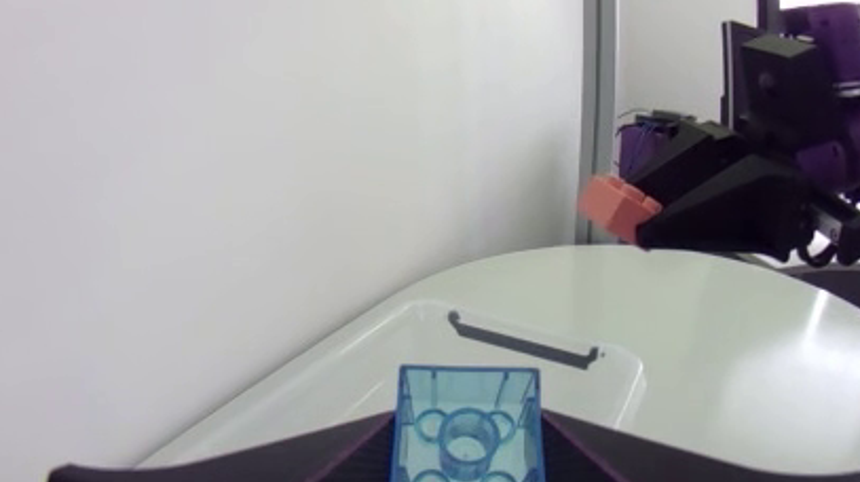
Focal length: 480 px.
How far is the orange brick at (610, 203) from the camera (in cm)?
22.5
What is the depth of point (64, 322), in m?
0.35
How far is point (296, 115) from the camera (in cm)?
56.1
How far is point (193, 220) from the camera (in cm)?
46.8
